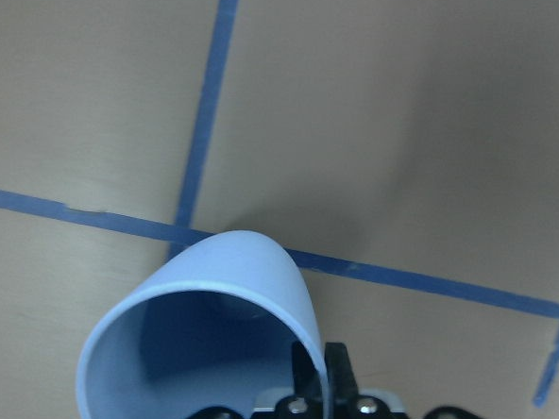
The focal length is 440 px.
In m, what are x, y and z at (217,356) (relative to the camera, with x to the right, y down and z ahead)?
(-0.030, 0.070, 0.209)

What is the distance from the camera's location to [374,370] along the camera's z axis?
10.29 inches

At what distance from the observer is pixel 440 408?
108 mm

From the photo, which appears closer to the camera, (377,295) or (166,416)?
(166,416)

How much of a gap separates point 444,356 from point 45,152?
0.255 meters

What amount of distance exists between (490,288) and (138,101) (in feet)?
0.739

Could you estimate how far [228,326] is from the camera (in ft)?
0.761

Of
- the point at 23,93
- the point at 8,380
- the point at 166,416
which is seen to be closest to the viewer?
the point at 166,416

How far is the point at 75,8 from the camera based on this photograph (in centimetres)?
22.5

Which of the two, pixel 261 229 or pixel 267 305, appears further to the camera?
pixel 261 229

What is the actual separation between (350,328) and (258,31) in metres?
0.174

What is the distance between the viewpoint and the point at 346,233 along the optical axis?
0.813ft

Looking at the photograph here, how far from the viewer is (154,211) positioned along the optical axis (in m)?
0.242

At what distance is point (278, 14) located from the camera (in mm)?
228

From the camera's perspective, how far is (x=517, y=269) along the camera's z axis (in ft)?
0.835

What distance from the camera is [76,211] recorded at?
0.791 ft

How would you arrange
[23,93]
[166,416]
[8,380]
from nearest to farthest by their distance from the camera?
1. [166,416]
2. [23,93]
3. [8,380]

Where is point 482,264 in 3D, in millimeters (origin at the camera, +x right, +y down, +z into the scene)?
(118, 32, 253)

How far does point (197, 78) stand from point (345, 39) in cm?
8.0

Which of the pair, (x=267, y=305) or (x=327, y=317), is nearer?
(x=267, y=305)

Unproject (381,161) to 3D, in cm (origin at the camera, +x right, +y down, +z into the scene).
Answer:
(5.6, -2.6, 24.2)

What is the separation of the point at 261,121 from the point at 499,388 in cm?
21.6

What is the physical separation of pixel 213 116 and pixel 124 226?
3.09 inches
